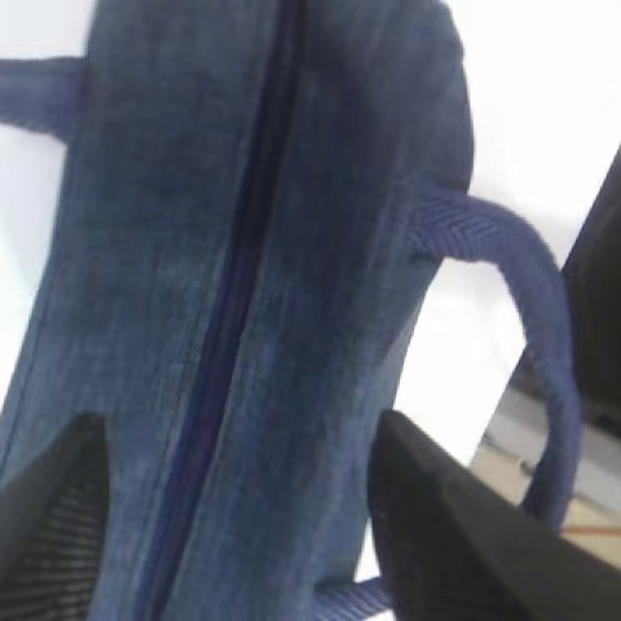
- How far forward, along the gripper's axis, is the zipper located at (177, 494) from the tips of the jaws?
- 1.8 inches ahead.
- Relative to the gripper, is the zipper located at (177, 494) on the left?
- yes
